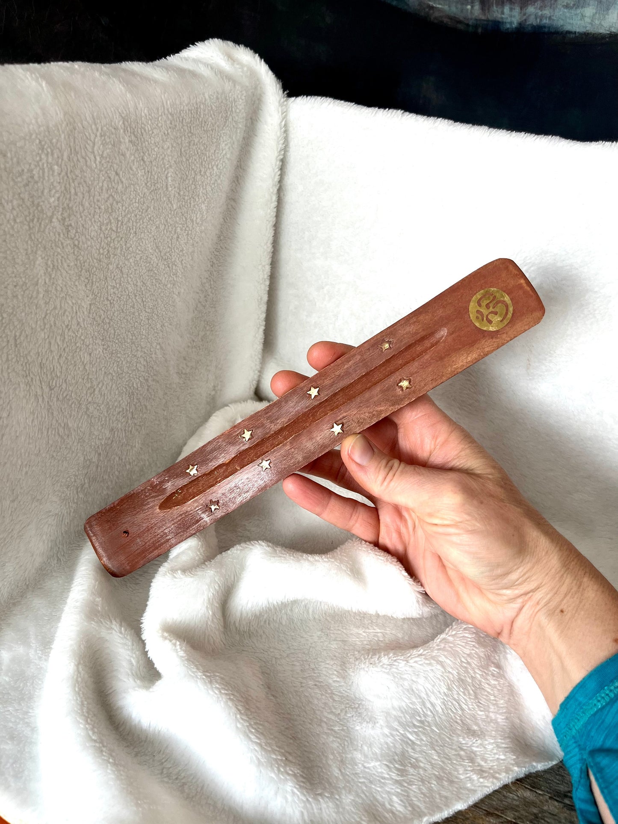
Of pixel [310, 76] and pixel [66, 90], the lower depth value goes to pixel [66, 90].
The segment joining pixel [97, 615] and the wooden incense holder located at [315, 414] has a length of 141 millimetres.
From where the picture was taken, the wooden incense holder is about 357 millimetres away.
